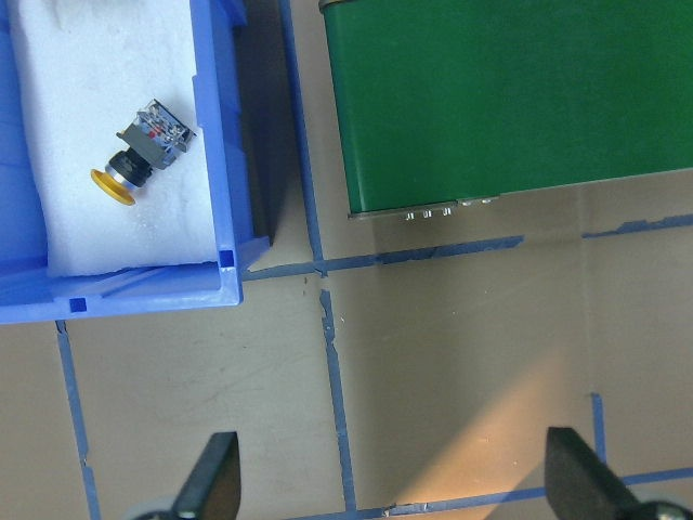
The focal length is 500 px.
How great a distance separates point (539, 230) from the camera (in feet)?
1.502

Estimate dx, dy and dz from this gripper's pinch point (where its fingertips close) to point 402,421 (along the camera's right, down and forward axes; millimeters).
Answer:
(37, 93, 311)

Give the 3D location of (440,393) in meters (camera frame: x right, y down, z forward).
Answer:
(0.085, 0.123, 0.469)

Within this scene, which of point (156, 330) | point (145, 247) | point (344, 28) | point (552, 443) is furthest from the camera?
point (156, 330)

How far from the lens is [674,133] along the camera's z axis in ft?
1.251

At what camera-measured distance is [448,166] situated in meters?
0.377

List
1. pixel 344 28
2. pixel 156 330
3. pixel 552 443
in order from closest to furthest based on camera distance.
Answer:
pixel 552 443 → pixel 344 28 → pixel 156 330

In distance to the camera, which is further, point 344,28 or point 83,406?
point 83,406

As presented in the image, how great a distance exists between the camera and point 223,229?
0.310 m

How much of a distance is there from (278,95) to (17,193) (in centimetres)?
22.6

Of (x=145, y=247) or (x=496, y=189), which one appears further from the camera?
(x=145, y=247)

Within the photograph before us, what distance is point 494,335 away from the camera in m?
0.466

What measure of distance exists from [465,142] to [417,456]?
291 millimetres

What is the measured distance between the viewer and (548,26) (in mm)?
369

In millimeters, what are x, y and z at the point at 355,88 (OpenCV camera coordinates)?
(5, -128, 370)

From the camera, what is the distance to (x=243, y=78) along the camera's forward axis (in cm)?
43.8

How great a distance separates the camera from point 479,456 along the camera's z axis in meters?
0.476

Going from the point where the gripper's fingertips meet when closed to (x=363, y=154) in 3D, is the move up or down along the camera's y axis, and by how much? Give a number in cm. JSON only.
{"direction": "up", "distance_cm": 13.8}

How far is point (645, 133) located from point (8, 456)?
616mm

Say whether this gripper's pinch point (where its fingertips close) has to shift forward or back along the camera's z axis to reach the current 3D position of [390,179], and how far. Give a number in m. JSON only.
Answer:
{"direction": "forward", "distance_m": 0.218}

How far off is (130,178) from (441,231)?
0.264 meters

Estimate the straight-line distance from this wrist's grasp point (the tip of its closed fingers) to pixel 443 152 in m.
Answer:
0.264

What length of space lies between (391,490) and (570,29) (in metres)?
0.421

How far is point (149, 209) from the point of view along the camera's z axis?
418 millimetres

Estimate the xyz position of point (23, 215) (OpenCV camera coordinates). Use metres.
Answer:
(-0.262, -0.038, 0.402)

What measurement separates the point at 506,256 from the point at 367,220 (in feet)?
0.430

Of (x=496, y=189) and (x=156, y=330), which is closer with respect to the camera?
(x=496, y=189)
